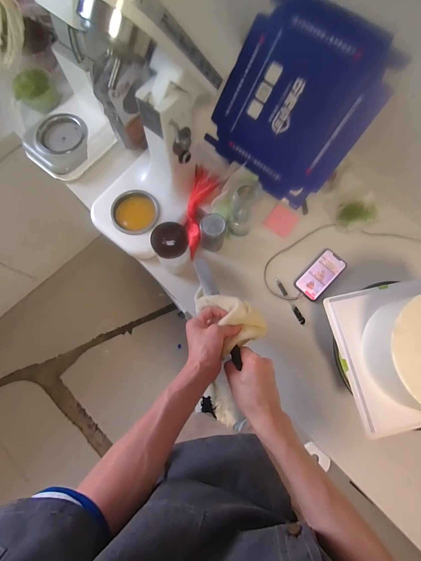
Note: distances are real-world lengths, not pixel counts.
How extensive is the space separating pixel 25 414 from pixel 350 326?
1563 mm

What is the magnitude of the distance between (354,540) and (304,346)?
405mm

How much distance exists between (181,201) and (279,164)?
0.947 feet

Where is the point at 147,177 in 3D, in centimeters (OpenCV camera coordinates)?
(-17.5, -28.6, 72.5)

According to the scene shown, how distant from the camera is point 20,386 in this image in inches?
53.52

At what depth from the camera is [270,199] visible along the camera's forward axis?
76.1cm

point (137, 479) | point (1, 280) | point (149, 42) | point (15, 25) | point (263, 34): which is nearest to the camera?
point (137, 479)

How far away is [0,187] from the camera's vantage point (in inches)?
38.96

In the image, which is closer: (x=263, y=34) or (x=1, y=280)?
(x=263, y=34)

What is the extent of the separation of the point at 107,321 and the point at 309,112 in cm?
145.7

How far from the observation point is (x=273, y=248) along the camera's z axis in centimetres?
73.2

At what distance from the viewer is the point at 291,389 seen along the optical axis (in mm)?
649

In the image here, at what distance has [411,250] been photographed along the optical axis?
2.405 ft

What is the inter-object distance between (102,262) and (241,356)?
1.341m

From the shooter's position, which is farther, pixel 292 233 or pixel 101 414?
pixel 101 414

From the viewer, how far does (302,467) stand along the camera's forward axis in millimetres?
334

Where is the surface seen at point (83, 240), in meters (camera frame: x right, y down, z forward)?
(-0.734, -0.229, 1.512)

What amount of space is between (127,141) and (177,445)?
75.8cm

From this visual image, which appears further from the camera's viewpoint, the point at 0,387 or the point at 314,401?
the point at 0,387

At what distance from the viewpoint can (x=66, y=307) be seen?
1.543 meters

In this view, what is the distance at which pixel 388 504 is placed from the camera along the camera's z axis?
1.966 ft

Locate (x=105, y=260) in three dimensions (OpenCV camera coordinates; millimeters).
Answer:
(-630, -121, 1573)

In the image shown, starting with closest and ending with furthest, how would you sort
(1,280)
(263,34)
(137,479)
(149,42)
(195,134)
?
(137,479) < (149,42) < (263,34) < (195,134) < (1,280)
